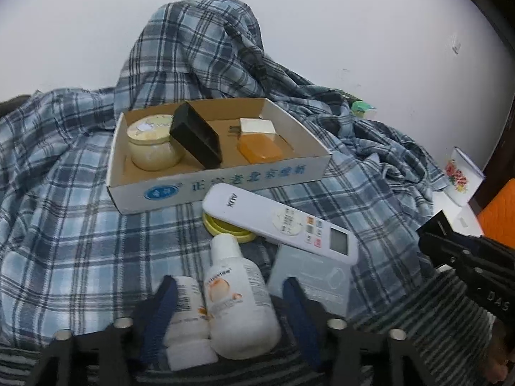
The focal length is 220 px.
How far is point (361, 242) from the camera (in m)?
0.20
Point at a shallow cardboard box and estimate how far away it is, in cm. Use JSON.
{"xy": [183, 190], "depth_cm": 19.7}
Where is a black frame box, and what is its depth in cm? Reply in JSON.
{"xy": [196, 135], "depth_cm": 21.2}
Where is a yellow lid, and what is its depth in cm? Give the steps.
Position in the image: (227, 229)
Endpoints: (202, 222), (251, 241)
Apparent span = √((251 - 202)² + (241 - 222)²) = 53 px
Actual span ≈ 4.5 cm
Distance from the camera = focal length × actual span / apparent span = 220 × 4.5 / 53 = 18.7 cm
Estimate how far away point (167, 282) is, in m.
0.11
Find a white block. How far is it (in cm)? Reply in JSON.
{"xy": [257, 126], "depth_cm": 29.0}
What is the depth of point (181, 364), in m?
0.10
